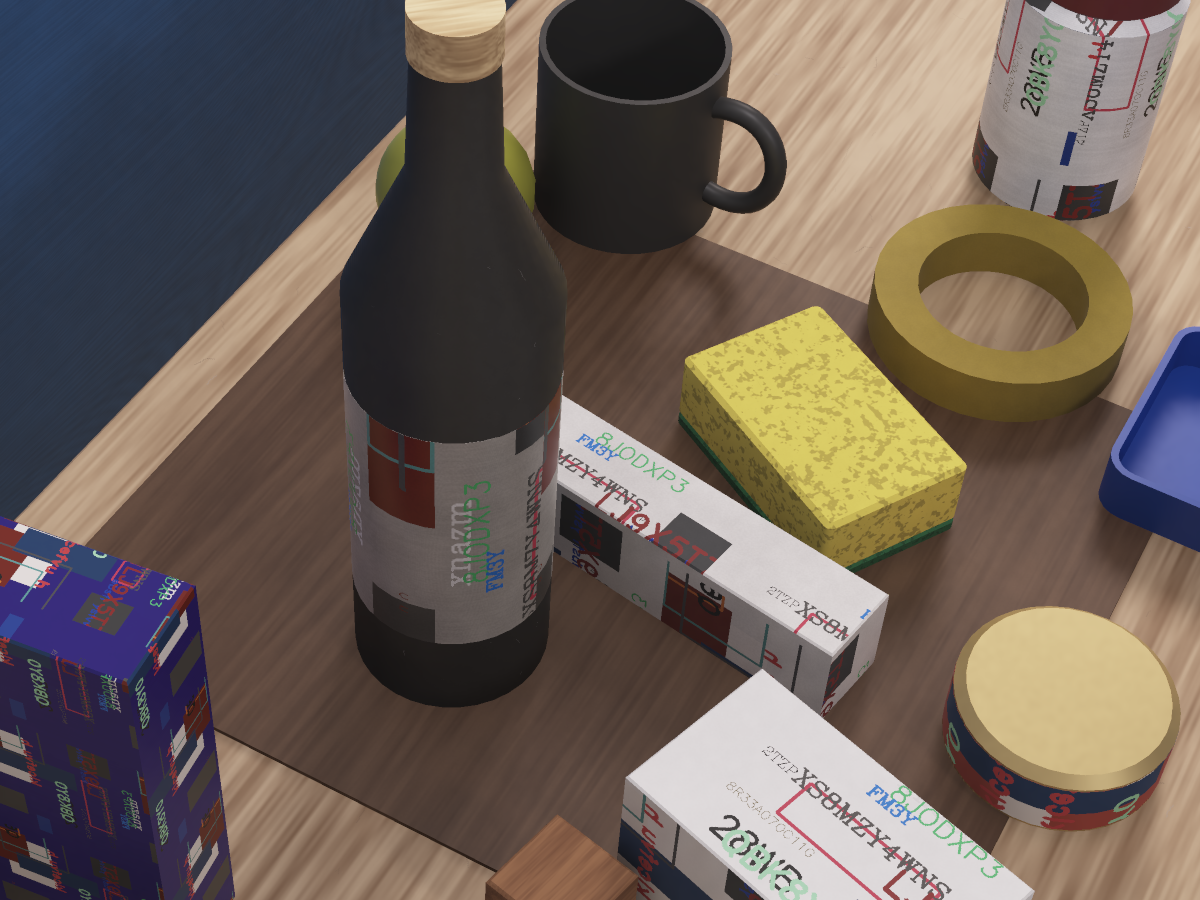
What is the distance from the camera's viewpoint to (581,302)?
1026 mm

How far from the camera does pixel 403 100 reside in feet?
5.604

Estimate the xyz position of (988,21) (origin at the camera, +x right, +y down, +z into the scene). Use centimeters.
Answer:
(20.2, -22.3, 118.6)

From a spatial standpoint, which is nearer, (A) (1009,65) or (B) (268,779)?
(B) (268,779)

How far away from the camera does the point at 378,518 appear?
0.805 m

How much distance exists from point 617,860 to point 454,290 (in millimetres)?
210

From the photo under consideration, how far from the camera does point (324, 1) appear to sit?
1536 mm

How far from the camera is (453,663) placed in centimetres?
85.2

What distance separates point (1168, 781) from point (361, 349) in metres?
0.357

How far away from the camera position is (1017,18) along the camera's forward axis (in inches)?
40.19

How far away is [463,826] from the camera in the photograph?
837 mm

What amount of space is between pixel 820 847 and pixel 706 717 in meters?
0.063

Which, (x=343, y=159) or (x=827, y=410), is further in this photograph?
(x=343, y=159)

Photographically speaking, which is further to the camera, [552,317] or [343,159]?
[343,159]

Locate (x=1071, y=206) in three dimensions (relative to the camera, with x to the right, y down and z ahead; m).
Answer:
(0.221, -0.114, 1.068)

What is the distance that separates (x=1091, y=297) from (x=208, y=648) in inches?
16.40

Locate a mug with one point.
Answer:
(639, 147)

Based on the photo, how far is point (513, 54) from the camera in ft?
3.763
